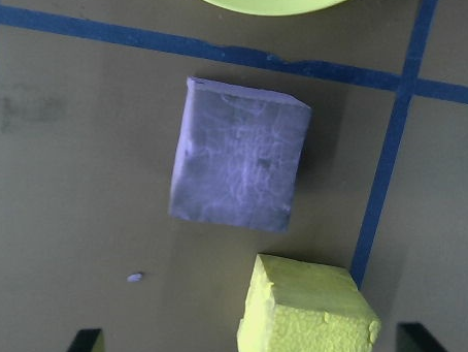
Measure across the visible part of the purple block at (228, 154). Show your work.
Real size ≈ 5.7 cm
Edge pixels: (177, 146), (298, 166)
Size in the image = sqrt((298 - 177)^2 + (166 - 146)^2) = 123 px
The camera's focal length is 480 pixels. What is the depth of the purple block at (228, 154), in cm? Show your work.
Depth = focal length * real size / size in the image = 480 * 5.7 / 123 = 22.2 cm
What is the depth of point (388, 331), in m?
0.316
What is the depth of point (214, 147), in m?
0.217
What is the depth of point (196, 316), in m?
0.305
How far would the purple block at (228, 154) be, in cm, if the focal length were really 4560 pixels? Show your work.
Depth = focal length * real size / size in the image = 4560 * 5.7 / 123 = 211.3 cm
